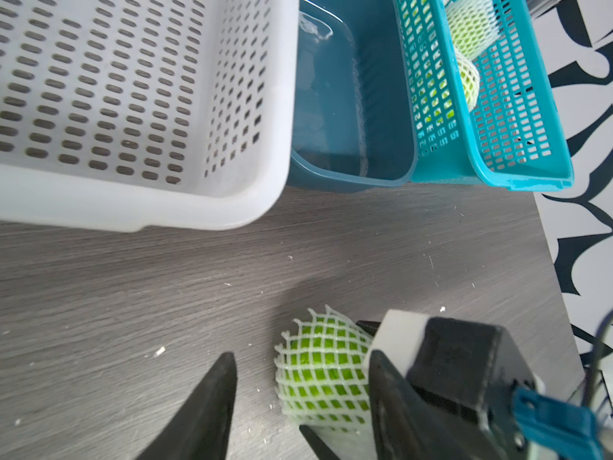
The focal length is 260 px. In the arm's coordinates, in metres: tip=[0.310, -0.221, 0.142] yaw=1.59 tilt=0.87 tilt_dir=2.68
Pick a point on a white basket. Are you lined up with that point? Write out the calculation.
White basket: pixel (108, 114)
Where the gripper would land, going straight down: (220, 331)
Offset right in the picture ≈ -0.095 m
Offset up in the picture ≈ 0.147 m
Picture right, in the arm's axes = (cos(yaw), sin(yaw)) = (cos(1.59), sin(1.59)) = (-0.019, 1.000)
Picture up, in the arm's axes = (-sin(yaw), cos(yaw)) = (-1.000, -0.019)
Move = offset right × picture right + offset up × picture up = -0.095 × (-0.019, 1.000) + 0.147 × (-1.000, -0.019) = (-0.145, -0.098) m
Goal = tip + move = (0.310, -0.221) + (-0.145, -0.098) = (0.165, -0.319) m
Length of the move = √((-0.145)² + (-0.098)²) = 0.175 m
Lined up (within 0.02 m)? 0.175 ≥ 0.02, so no
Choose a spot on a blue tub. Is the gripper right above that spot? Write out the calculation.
Blue tub: pixel (353, 144)
Where the gripper would land, going straight down: (220, 331)
Offset right in the picture ≈ 0.136 m
Offset up in the picture ≈ 0.185 m
Picture right, in the arm's axes = (cos(yaw), sin(yaw)) = (cos(1.59), sin(1.59)) = (-0.019, 1.000)
Picture up, in the arm's axes = (-sin(yaw), cos(yaw)) = (-1.000, -0.019)
Move = offset right × picture right + offset up × picture up = 0.136 × (-0.019, 1.000) + 0.185 × (-1.000, -0.019) = (-0.188, 0.132) m
Goal = tip + move = (0.310, -0.221) + (-0.188, 0.132) = (0.122, -0.089) m
Length of the move = √((-0.188)² + 0.132²) = 0.230 m
Lined up (within 0.02 m)? 0.230 ≥ 0.02, so no
